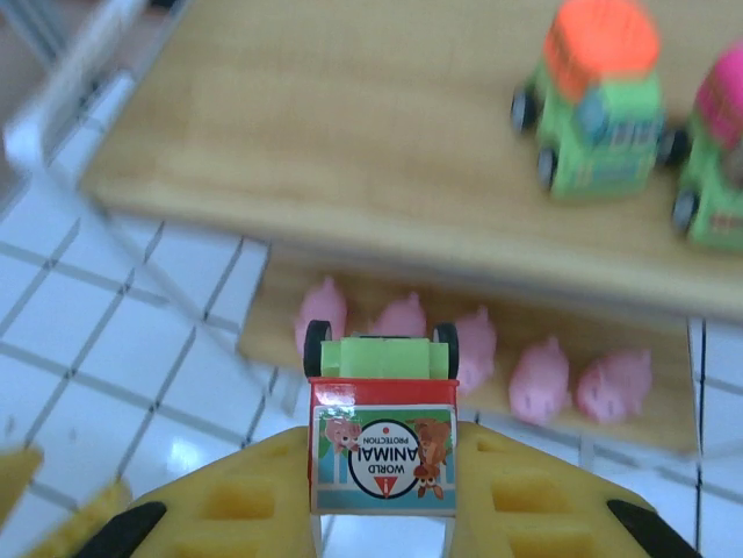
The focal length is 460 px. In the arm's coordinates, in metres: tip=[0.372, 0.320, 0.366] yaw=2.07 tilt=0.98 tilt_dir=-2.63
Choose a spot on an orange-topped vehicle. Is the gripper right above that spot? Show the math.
Orange-topped vehicle: pixel (592, 99)
Going straight down, the gripper lands at: (381, 453)
Offset right in the image ≈ 0.057 m
Offset up in the image ≈ 0.084 m
Image right, in the arm's axes = (cos(yaw), sin(yaw)) = (cos(2.07), sin(2.07)) = (-0.479, 0.878)
Image up, in the arm's axes = (-sin(yaw), cos(yaw)) = (-0.878, -0.479)
Move = offset right × image right + offset up × image up = 0.057 × (-0.479, 0.878) + 0.084 × (-0.878, -0.479) = (-0.101, 0.010) m
New position = tip + move = (0.372, 0.320) + (-0.101, 0.010) = (0.271, 0.330) m
Length of the move = √((-0.101)² + 0.010²) = 0.101 m
Lined up (within 0.02 m)? 0.101 ≥ 0.02, so no
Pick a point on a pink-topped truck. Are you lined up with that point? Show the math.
Pink-topped truck: pixel (705, 148)
Going straight down, the gripper lands at: (381, 453)
Offset right in the image ≈ 0.094 m
Offset up in the image ≈ 0.080 m
Image right, in the arm's axes = (cos(yaw), sin(yaw)) = (cos(2.07), sin(2.07)) = (-0.479, 0.878)
Image up, in the arm's axes = (-sin(yaw), cos(yaw)) = (-0.878, -0.479)
Move = offset right × image right + offset up × image up = 0.094 × (-0.479, 0.878) + 0.080 × (-0.878, -0.479) = (-0.115, 0.044) m
New position = tip + move = (0.372, 0.320) + (-0.115, 0.044) = (0.257, 0.364) m
Length of the move = √((-0.115)² + 0.044²) = 0.123 m
Lined up (within 0.02 m)? 0.123 ≥ 0.02, so no
